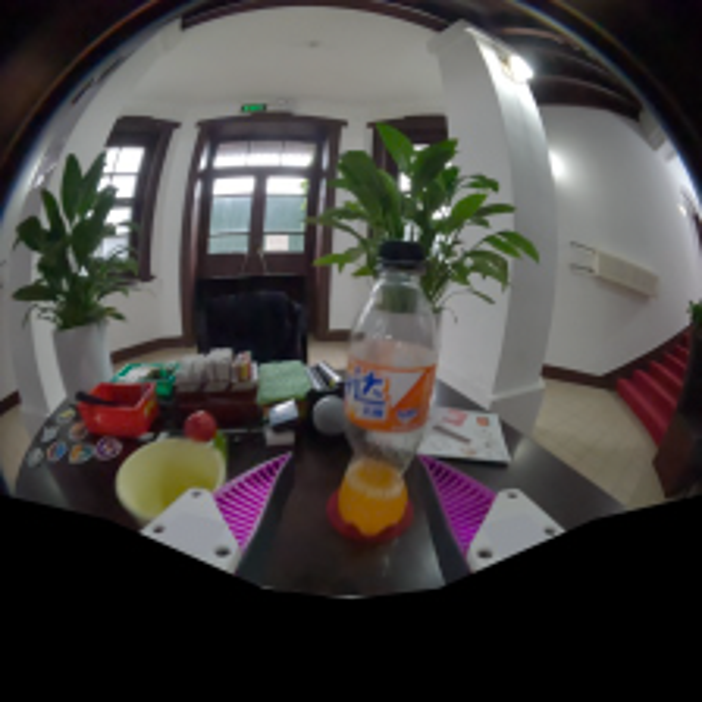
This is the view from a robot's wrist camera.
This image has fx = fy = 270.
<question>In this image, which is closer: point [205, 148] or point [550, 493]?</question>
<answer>point [550, 493]</answer>
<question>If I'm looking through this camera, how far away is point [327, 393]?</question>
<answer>39 cm</answer>
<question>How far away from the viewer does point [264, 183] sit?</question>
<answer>299 cm</answer>
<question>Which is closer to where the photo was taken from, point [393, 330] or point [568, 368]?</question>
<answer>point [393, 330]</answer>
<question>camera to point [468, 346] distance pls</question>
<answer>126 cm</answer>
